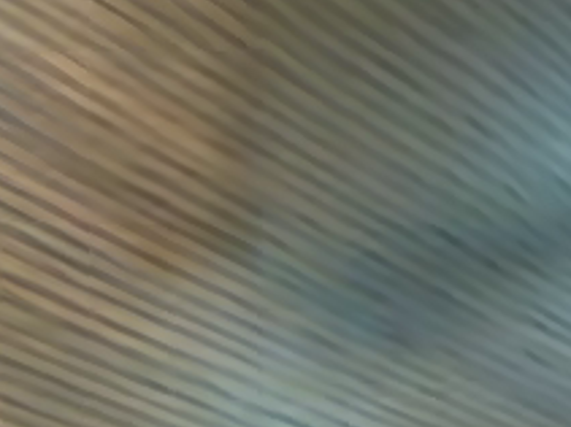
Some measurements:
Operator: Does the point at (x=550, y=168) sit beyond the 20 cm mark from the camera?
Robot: No.
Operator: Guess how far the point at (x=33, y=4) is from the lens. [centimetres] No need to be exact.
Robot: 9
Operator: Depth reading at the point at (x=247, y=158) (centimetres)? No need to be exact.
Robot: 10
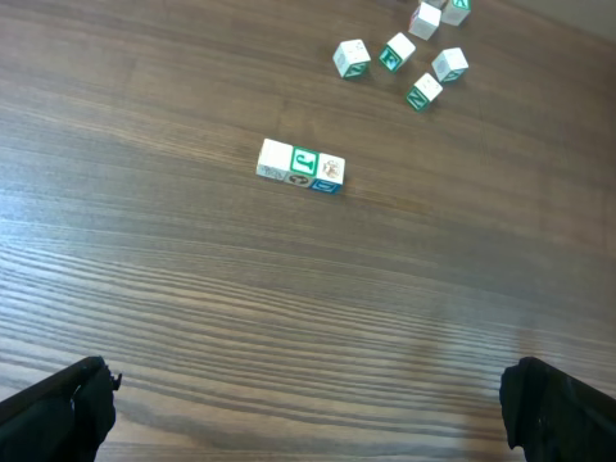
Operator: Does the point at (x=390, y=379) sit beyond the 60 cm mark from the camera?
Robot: No.
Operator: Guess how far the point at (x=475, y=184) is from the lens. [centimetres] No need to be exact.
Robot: 53
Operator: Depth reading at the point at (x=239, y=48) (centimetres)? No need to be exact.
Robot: 49
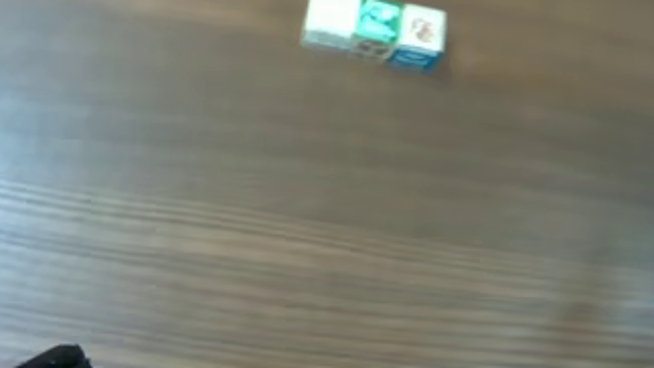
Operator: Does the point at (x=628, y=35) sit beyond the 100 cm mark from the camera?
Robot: No.
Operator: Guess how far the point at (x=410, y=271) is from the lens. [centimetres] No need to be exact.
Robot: 43
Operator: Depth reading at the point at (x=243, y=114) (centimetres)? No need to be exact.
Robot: 43
